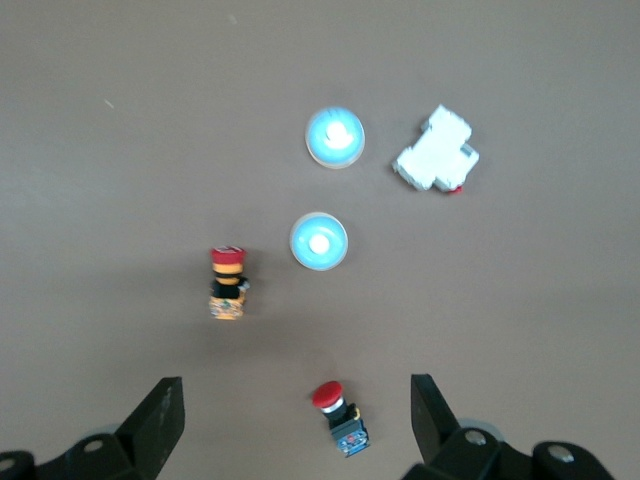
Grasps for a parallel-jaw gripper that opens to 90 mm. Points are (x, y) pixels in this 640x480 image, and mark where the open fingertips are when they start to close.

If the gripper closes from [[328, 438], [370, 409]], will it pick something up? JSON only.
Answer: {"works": true}

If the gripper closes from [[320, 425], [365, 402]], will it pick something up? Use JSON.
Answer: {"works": true}

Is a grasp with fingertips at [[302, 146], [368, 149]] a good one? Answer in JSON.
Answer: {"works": true}

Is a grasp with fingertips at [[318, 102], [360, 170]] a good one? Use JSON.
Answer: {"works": true}

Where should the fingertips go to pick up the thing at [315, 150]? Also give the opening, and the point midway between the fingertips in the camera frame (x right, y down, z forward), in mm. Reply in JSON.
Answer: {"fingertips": [[300, 132], [371, 146]], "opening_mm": 80, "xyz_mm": [15, -112, 423]}

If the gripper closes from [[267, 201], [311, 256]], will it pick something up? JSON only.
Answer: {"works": false, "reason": "finger_hits_object"}

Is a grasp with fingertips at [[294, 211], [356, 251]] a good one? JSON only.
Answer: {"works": true}

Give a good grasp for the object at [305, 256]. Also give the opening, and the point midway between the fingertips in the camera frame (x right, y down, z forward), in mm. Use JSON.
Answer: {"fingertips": [[284, 237], [356, 244]], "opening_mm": 81, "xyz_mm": [-2, 0, 434]}

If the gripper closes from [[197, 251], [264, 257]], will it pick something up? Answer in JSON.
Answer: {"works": true}

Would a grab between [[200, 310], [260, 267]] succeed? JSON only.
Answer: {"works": true}

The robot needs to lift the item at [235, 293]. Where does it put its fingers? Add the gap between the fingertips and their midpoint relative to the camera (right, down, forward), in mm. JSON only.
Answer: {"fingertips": [[206, 281], [257, 283]], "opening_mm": 59, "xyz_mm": [-102, 46, 440]}

